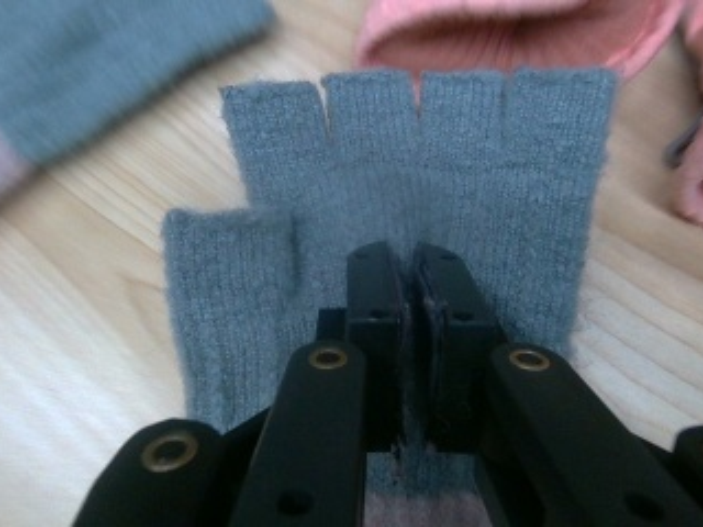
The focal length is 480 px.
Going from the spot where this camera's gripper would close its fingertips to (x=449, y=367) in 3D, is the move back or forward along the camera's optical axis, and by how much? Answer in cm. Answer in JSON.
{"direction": "back", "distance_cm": 3.6}

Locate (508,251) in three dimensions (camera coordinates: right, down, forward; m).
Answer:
(0.039, -0.003, 0.119)

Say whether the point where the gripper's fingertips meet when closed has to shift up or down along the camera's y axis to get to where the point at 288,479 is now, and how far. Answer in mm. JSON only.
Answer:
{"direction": "down", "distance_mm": 16}

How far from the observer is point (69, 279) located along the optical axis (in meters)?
0.15

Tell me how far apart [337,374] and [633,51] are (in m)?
0.15

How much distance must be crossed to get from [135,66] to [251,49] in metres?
0.04

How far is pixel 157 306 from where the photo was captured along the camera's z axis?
14.8 centimetres

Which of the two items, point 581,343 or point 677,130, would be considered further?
point 677,130

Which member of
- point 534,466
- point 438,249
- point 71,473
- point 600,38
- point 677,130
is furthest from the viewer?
point 677,130

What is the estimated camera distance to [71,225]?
157mm

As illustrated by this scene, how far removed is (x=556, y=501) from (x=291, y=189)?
9.9 centimetres

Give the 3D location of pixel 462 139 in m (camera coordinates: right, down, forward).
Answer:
(0.030, -0.033, 0.127)

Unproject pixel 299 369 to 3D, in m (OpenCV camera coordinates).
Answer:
(-0.007, 0.015, 0.069)

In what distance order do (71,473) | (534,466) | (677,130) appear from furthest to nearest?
1. (677,130)
2. (71,473)
3. (534,466)

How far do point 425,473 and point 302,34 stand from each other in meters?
0.17

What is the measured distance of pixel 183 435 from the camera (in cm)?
6.0

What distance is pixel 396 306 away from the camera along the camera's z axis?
0.08 metres

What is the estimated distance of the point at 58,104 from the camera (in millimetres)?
158

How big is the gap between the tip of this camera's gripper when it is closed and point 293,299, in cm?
2.4

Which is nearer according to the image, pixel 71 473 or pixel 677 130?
pixel 71 473

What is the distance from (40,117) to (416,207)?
12.7 cm

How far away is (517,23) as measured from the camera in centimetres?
15.3

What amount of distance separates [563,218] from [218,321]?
0.290 feet

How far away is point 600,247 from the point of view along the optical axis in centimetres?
15.9

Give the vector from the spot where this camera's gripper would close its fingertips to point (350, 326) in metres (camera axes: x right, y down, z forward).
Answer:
(-0.009, 0.003, -0.036)

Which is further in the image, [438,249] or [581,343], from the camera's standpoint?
[581,343]

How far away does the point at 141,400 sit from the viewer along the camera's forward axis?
13.9cm
